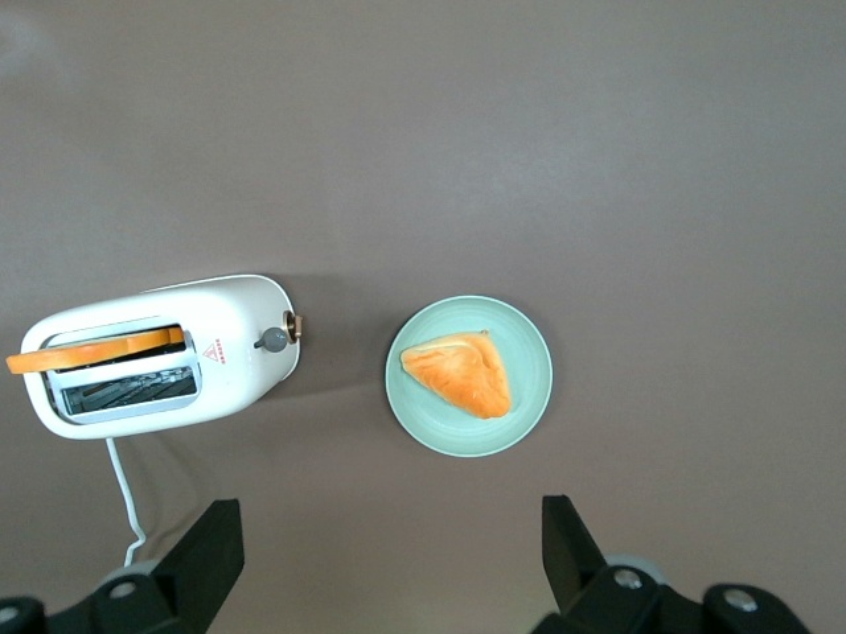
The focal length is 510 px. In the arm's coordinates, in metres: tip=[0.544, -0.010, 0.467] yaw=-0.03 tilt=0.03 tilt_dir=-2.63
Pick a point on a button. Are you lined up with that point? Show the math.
Button: pixel (274, 340)
Where the gripper would land: (432, 308)
Error right in the picture ≈ -0.146 m
Error up in the picture ≈ -0.012 m
Picture right, in the arm's axes = (cos(yaw), sin(yaw)) = (cos(-0.03), sin(-0.03)) = (1.000, -0.030)
Picture up, in the arm's axes = (-sin(yaw), cos(yaw)) = (0.030, 1.000)
Move = error right × picture right + error up × picture up = -0.146 × (1.000, -0.030) + (-0.012) × (0.030, 1.000) = (-0.146, -0.008) m
Goal = tip + move = (0.544, -0.010) + (-0.146, -0.008) = (0.398, -0.018) m
Distance to move = √((-0.146)² + (-0.008)²) = 0.146 m
Lined up (within 0.02 m)? 0.146 ≥ 0.02, so no
